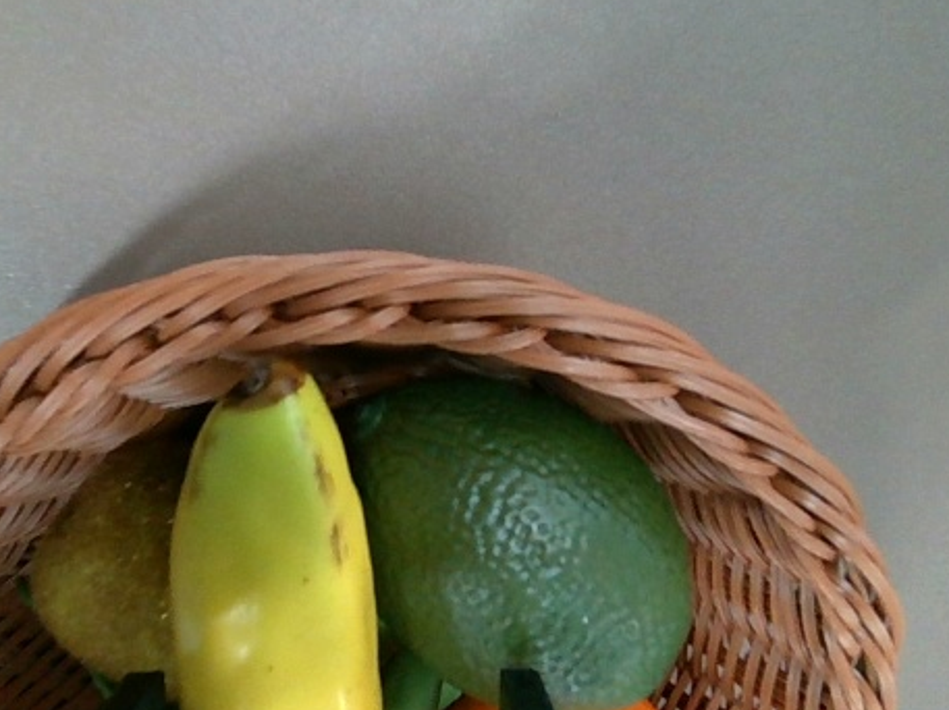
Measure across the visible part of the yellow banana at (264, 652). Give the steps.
Actual span: about 3.4 cm
Opposite edges: (178, 671), (377, 629)
Span in pixels = sqrt((377 - 178)^2 + (671 - 629)^2) = 203 px
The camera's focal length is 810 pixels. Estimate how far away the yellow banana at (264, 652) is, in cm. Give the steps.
Distance = focal length * actual span / span in pixels = 810 * 3.4 / 203 = 13.6 cm
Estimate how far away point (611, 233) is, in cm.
20.1
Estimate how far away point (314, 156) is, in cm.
19.0
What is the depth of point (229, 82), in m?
0.184
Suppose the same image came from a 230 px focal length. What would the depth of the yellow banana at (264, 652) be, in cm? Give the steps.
Distance = focal length * actual span / span in pixels = 230 * 3.4 / 203 = 3.9 cm
